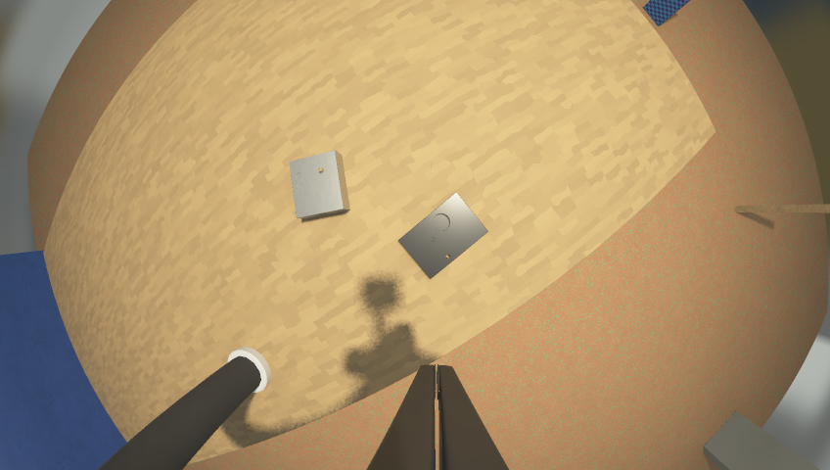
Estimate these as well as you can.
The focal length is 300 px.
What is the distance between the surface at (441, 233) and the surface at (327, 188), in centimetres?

17 centimetres

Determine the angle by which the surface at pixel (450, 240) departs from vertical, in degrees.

90 deg

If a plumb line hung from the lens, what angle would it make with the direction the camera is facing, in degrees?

4 deg

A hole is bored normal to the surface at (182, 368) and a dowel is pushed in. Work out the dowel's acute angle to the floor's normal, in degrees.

0 deg

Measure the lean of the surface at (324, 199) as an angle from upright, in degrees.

90 deg

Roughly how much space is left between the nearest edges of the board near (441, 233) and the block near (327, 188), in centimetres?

9 centimetres

